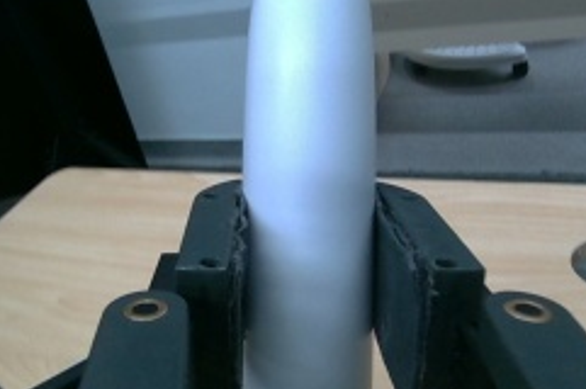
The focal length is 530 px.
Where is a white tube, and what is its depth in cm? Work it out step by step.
Location: (310, 127)
Endpoints: (246, 191), (372, 192)
Size in pixels = √((372 − 246)² + (192 − 191)²) = 126 px
True size ≈ 2.3 cm
Distance from the camera = focal length × true size / size in pixels = 530 × 2.3 / 126 = 9.7 cm
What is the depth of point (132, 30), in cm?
148.8
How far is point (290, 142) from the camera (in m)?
0.093
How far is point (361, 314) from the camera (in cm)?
9.5
